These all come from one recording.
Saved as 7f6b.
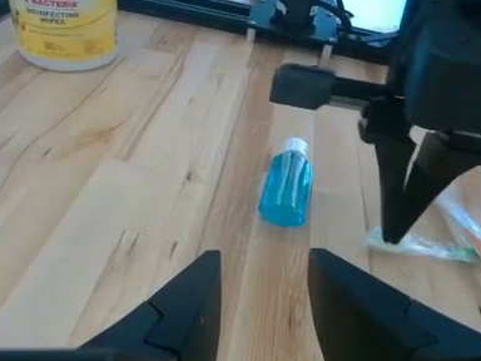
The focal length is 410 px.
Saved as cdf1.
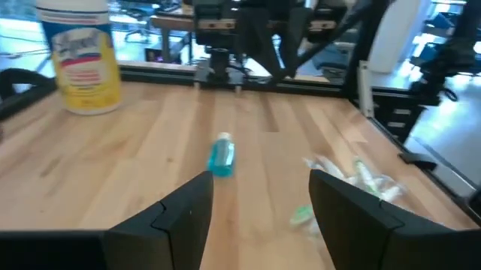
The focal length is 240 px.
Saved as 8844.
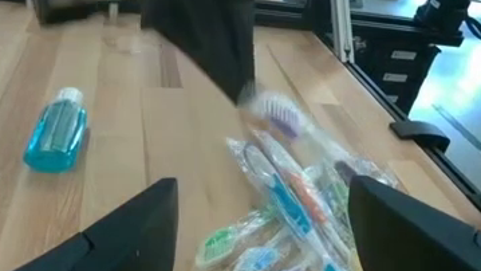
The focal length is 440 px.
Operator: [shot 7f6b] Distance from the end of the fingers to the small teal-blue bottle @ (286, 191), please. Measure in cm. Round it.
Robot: 20 centimetres
